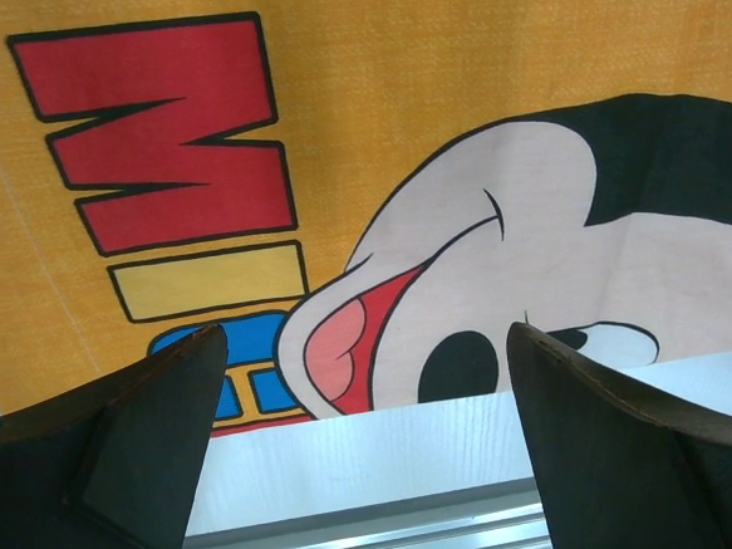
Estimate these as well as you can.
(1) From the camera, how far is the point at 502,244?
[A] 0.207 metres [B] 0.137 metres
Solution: [A] 0.207 metres
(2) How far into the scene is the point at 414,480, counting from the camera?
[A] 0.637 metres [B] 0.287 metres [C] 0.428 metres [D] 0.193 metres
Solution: [B] 0.287 metres
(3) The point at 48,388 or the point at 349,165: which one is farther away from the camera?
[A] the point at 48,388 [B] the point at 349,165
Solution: [A] the point at 48,388
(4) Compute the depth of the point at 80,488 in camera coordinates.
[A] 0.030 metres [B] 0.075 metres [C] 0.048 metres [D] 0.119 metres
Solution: [B] 0.075 metres
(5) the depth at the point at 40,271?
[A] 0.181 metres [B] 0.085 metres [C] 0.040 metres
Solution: [A] 0.181 metres
